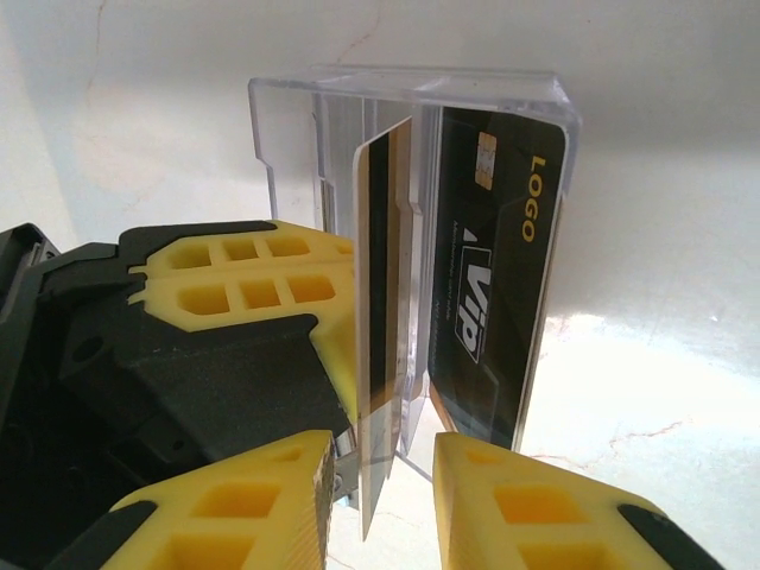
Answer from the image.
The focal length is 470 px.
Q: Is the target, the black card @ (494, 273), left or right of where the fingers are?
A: right
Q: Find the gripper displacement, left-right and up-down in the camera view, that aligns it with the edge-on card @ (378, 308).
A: left by 0.1 cm; up by 2.0 cm
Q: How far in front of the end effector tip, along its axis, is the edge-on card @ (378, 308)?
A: approximately 2.4 cm
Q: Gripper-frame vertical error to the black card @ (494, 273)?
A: up by 2.9 cm
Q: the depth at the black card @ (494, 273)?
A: approximately 10.0 cm
